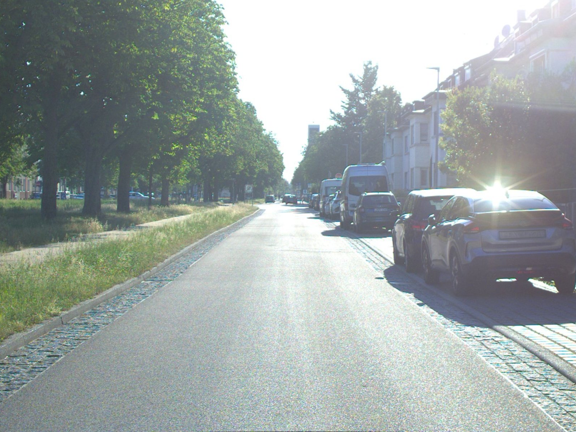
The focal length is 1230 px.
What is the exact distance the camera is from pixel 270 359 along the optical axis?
11081mm

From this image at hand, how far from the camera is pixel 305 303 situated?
16901 mm

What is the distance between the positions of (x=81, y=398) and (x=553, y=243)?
32.3 feet

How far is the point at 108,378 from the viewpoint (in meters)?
10.2

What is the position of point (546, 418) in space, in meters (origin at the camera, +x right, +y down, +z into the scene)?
(1.79, 1.39, 8.53)

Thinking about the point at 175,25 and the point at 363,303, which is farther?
the point at 175,25

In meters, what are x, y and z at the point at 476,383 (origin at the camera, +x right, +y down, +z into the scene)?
(1.50, 1.34, 9.86)

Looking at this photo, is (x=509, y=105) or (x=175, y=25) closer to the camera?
(x=509, y=105)

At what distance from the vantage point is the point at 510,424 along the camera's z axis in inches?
322

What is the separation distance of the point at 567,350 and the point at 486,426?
4061 mm

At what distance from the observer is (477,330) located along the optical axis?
14.0 metres

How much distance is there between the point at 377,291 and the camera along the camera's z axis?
19104mm

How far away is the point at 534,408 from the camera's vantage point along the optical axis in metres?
8.91

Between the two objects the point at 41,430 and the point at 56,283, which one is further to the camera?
the point at 56,283

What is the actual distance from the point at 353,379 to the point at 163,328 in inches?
177

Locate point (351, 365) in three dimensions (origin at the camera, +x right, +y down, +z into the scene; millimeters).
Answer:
(550, 1287, 10697)

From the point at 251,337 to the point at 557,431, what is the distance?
16.8ft

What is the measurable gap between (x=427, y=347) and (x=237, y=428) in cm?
458

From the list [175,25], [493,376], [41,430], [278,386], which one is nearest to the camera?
[41,430]

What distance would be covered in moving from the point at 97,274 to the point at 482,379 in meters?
11.5

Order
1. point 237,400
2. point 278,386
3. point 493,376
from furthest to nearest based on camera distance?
1. point 493,376
2. point 278,386
3. point 237,400

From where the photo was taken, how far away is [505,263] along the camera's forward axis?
17414mm

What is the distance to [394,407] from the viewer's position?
8.76 m
